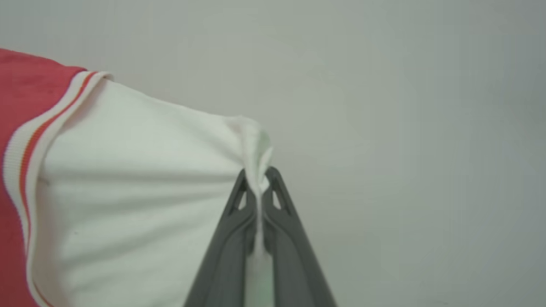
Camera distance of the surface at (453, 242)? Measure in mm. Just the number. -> 394
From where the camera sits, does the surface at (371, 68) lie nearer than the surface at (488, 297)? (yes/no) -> Yes.
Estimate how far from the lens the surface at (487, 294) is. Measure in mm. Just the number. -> 431
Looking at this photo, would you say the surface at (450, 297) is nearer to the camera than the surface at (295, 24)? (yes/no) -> No.
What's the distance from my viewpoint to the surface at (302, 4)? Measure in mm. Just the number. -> 291
